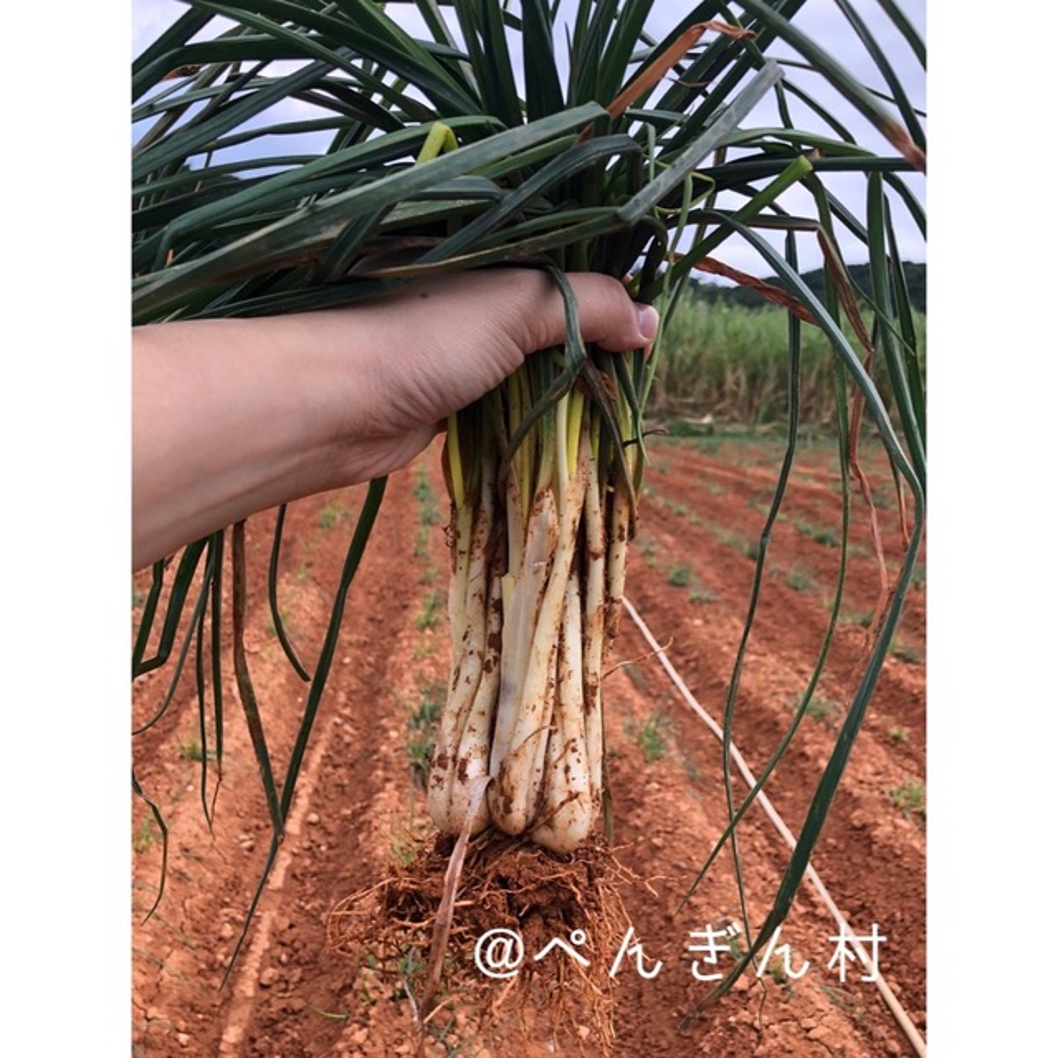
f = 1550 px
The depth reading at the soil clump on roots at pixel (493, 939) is 73.0 centimeters.
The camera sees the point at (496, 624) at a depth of 72.2 centimeters.
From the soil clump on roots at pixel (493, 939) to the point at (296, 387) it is 28.1 centimeters.
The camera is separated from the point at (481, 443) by 72.3 centimeters.
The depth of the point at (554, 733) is 72.0 centimeters.
